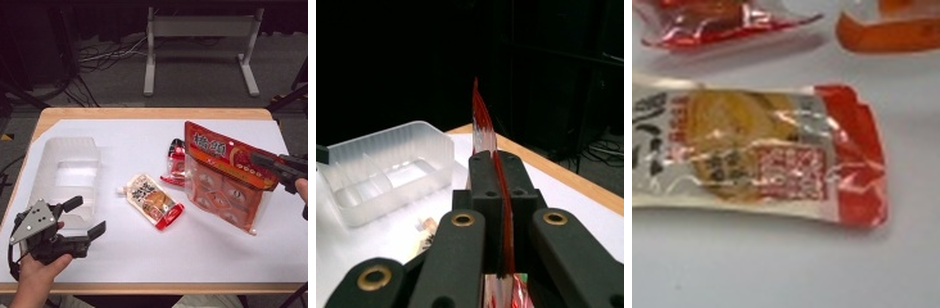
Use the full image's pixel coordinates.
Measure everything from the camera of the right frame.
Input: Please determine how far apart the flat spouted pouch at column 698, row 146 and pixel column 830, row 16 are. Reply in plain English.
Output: Roughly 18 cm.
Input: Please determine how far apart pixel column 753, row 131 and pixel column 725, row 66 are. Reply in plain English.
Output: Roughly 8 cm.
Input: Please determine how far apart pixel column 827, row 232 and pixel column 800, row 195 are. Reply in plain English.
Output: Roughly 2 cm.
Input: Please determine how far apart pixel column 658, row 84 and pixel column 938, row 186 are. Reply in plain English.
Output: Roughly 14 cm.
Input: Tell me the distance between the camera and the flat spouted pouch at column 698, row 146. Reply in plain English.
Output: That's 28 cm.
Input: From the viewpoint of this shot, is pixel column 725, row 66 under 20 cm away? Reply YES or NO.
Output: NO
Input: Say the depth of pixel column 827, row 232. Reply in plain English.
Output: Maybe 29 cm.
